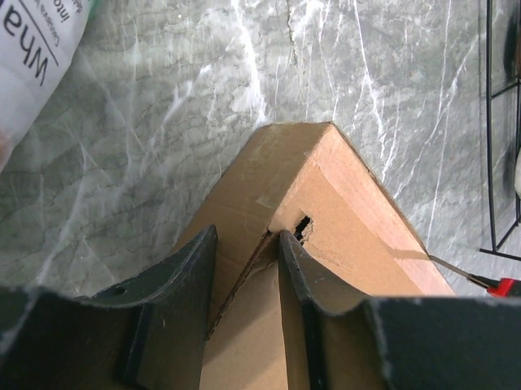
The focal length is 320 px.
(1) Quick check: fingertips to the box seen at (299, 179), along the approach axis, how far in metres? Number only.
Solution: 0.018
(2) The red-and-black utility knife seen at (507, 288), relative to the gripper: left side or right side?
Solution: right
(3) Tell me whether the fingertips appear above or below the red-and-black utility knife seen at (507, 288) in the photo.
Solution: Above
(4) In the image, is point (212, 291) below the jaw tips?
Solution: Yes
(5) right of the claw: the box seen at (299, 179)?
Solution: Yes
